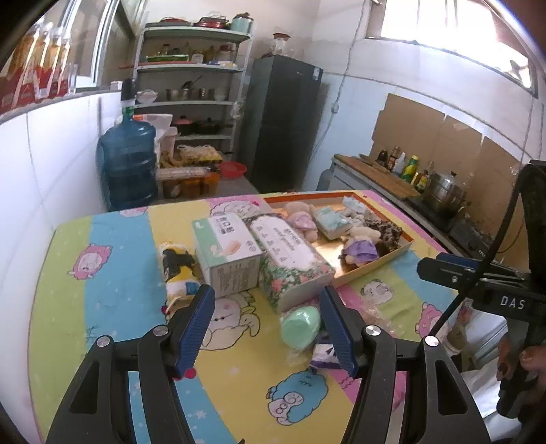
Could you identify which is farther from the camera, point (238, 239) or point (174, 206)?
point (174, 206)

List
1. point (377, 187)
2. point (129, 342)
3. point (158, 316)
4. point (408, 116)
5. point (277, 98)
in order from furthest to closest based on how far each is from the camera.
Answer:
point (277, 98) → point (408, 116) → point (377, 187) → point (158, 316) → point (129, 342)

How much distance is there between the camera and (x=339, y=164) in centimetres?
130.3

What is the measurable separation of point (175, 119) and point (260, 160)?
0.980 m

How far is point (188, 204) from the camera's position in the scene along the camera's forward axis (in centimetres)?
42.2

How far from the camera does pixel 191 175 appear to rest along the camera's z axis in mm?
942

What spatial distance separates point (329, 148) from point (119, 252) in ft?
7.203

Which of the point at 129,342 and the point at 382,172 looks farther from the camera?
the point at 382,172

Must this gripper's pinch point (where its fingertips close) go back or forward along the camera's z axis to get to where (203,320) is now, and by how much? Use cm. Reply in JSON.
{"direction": "back", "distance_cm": 3.3}

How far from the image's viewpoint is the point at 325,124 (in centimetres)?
200.5

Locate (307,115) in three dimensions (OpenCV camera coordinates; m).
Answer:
(0.396, -1.219, 1.917)

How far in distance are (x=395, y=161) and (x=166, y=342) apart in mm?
1791

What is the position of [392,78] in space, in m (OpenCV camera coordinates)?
(1.044, -1.323, 1.190)

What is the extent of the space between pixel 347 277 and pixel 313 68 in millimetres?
2055

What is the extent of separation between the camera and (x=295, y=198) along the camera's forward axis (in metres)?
0.470

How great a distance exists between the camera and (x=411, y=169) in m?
1.276

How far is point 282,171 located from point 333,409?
2.276 metres

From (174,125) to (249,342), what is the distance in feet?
6.675

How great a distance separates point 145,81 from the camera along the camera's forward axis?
1.357 meters

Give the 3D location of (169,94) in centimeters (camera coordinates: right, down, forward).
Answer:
(-91.4, -126.9, 145.2)

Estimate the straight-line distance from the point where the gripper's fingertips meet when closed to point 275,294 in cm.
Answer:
11.8

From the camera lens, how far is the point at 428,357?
0.052m

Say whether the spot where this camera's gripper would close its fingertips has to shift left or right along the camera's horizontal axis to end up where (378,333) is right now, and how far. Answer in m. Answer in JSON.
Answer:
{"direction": "right", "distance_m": 0.046}

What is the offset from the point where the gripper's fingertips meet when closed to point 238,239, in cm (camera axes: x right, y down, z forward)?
(-3.7, -2.7, 12.6)

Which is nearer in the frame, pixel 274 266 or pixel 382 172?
pixel 274 266

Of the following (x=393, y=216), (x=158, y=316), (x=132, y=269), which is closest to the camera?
(x=158, y=316)

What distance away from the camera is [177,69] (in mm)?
1327
